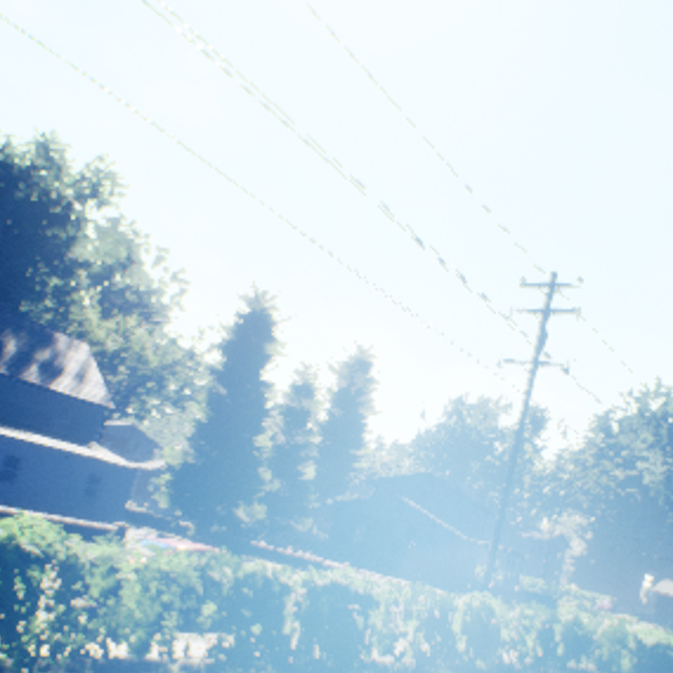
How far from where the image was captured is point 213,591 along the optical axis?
1167 cm

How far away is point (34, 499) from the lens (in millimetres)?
42947

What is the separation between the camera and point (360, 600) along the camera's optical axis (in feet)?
45.8

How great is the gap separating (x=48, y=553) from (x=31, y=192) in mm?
56351

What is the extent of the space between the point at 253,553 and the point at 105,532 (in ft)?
54.6

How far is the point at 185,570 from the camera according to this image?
10.9 metres

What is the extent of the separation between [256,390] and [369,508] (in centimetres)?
2224

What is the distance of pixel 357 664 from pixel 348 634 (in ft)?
2.05

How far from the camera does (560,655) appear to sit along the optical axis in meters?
21.7

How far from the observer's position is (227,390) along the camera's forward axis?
46480 millimetres

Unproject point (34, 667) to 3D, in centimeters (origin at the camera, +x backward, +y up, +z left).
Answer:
(-927, -408, 363)

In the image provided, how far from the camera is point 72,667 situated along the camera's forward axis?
10025 millimetres

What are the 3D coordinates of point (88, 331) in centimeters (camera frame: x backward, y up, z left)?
(-5984, -23, 1800)

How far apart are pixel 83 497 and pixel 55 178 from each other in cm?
2859

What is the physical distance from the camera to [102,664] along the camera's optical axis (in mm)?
10677

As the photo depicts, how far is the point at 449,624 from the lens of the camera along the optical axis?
16828 mm

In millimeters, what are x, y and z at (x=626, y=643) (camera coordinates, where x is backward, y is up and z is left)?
(-23200, -10353, -9769)
